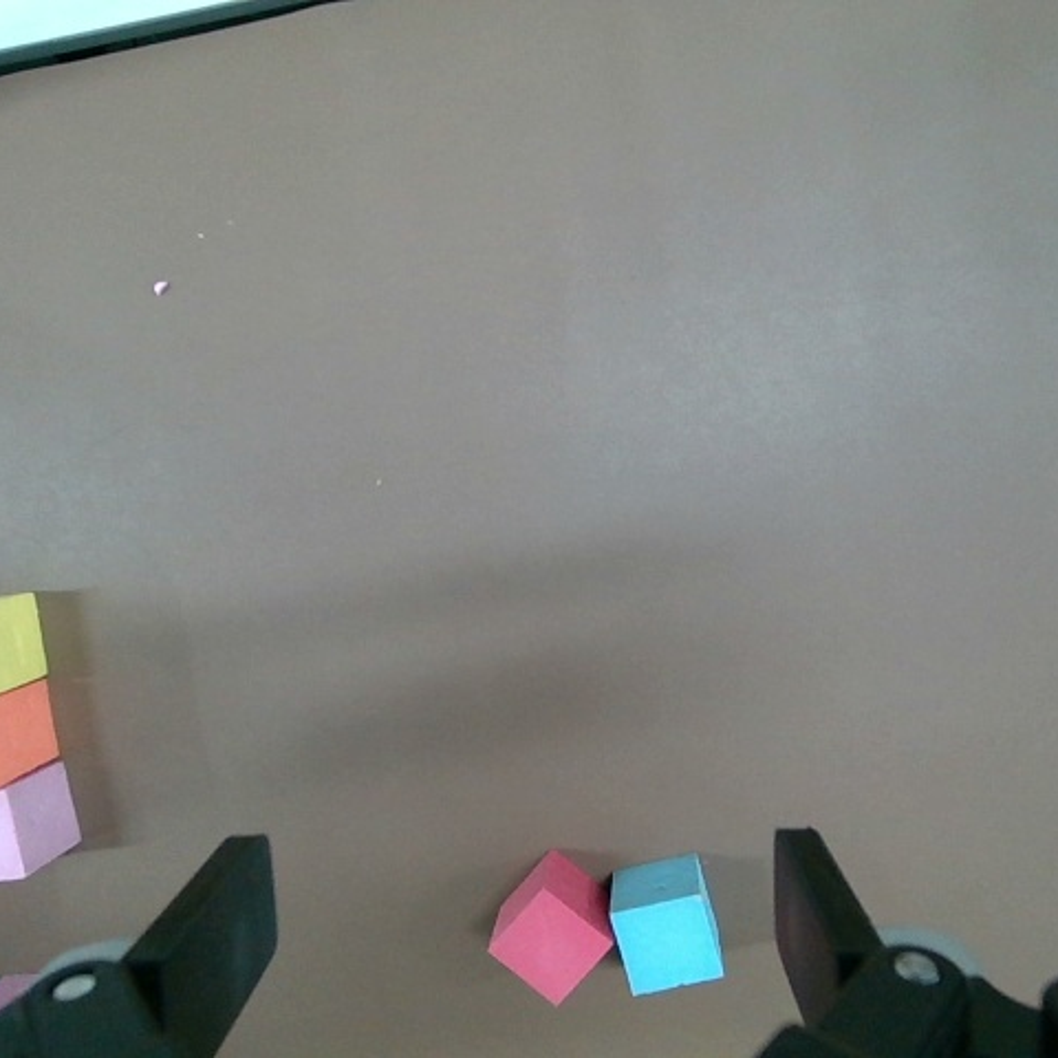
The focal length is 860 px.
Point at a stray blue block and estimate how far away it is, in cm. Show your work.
Location: (662, 915)
Endpoints: (617, 935), (713, 914)
Apparent size = √((713 − 617)² + (935 − 914)²) = 98 px
Actual size ≈ 6.4 cm
Distance = focal length × actual size / apparent size = 860 × 6.4 / 98 = 56.2 cm
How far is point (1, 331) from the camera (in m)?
0.60
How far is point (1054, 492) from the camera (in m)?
0.56
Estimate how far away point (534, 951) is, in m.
0.55
